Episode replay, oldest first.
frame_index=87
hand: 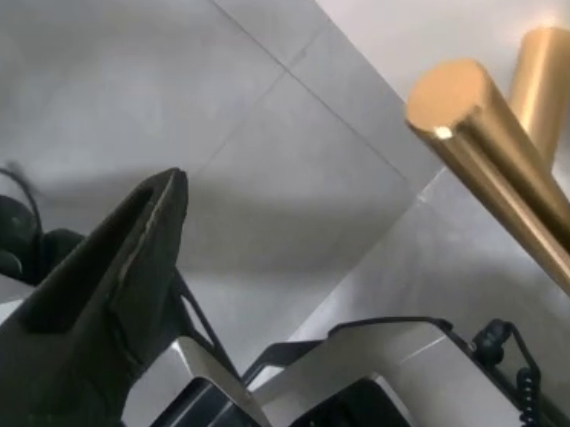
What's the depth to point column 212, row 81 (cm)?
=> 63.8
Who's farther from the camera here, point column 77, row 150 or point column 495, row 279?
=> point column 495, row 279
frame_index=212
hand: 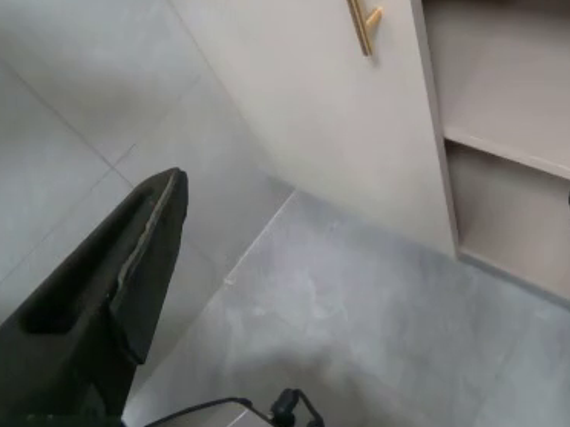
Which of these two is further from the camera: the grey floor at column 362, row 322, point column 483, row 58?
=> grey floor at column 362, row 322
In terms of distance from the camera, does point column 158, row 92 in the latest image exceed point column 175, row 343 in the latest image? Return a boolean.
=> False
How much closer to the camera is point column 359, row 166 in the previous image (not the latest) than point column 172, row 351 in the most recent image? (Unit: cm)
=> 30.6
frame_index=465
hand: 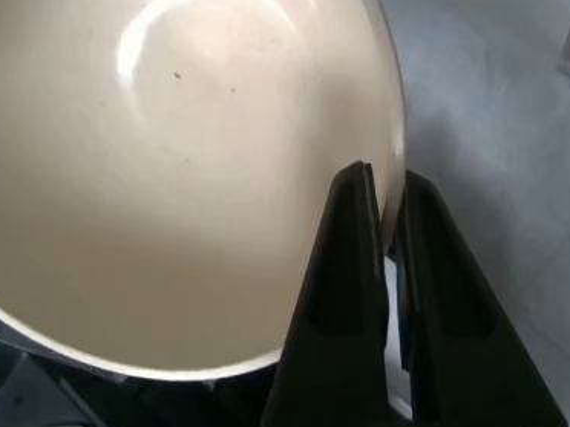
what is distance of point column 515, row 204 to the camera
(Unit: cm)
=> 60.5
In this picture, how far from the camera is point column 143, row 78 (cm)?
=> 20.5
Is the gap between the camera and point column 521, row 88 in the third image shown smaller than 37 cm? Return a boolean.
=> False
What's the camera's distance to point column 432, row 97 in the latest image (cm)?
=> 64.1
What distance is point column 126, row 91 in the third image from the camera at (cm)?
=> 20.6
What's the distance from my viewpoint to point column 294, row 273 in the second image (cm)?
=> 104.4
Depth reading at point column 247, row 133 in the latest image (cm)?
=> 19.2
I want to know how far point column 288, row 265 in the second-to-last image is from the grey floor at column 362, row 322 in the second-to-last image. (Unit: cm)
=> 20.3
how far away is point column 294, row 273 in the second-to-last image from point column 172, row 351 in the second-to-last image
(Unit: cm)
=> 30.5
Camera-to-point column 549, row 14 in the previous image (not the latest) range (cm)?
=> 63.0
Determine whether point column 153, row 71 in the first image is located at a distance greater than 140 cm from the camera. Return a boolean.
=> False
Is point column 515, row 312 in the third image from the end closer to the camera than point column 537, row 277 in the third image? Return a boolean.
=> False
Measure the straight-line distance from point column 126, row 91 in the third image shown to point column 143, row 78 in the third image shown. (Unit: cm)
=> 0.8
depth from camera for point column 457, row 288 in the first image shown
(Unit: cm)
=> 84.2
